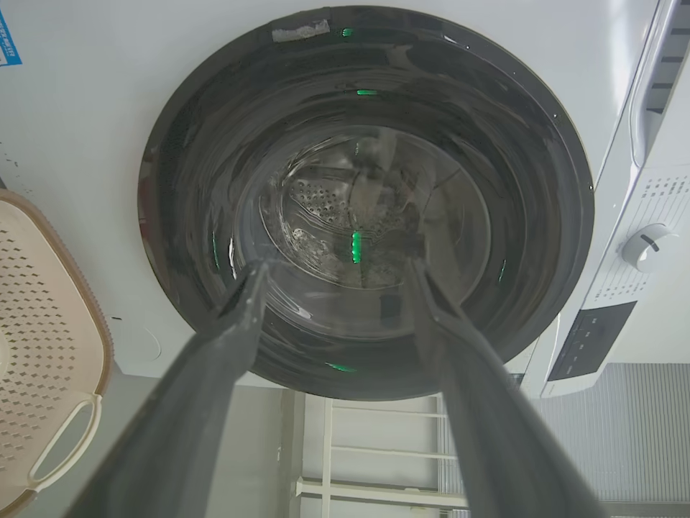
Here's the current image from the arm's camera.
From the point at (21, 64), how far is the basket at (54, 324)?
=> Roughly 315 millimeters in a straight line.
Let me know the depth of the point at (38, 369).
=> I'd estimate 466 millimeters.
Estimate how far from the lens the point at (127, 126) is.
=> The camera is 371 millimeters from the point at (127, 126).
